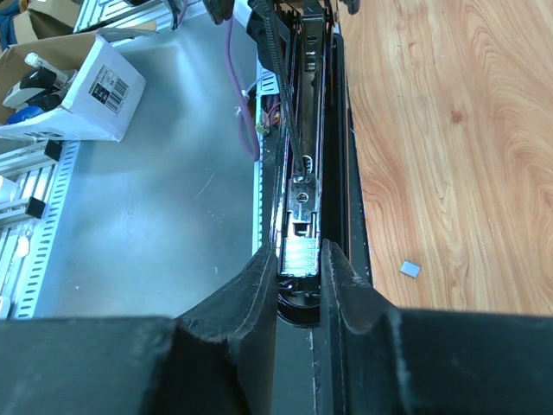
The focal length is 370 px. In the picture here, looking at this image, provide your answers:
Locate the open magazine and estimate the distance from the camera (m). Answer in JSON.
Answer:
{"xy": [301, 186], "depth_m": 0.157}

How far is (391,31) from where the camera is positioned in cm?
48.9

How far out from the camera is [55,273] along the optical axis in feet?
1.801

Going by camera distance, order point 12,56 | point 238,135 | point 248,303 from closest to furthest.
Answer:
point 248,303 → point 238,135 → point 12,56

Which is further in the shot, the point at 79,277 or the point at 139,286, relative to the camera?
the point at 79,277

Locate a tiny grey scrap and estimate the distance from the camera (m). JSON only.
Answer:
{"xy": [410, 270], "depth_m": 0.355}

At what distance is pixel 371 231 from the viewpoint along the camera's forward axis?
0.386 m

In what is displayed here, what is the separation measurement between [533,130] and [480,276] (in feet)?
0.538

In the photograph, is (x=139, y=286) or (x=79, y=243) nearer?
(x=139, y=286)

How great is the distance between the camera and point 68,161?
0.651 metres

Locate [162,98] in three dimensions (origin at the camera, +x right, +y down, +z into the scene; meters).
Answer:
(-0.188, -0.179, 0.620)

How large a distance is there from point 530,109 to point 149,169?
0.494m

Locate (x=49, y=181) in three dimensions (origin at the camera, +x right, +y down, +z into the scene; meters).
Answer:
(-0.385, -0.045, 0.650)

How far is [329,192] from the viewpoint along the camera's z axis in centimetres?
16.5

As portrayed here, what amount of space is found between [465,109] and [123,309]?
472 mm

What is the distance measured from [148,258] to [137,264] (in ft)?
0.056

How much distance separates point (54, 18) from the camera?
8.436 feet

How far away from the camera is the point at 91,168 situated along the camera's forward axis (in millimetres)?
619

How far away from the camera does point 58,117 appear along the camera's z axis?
0.543 m
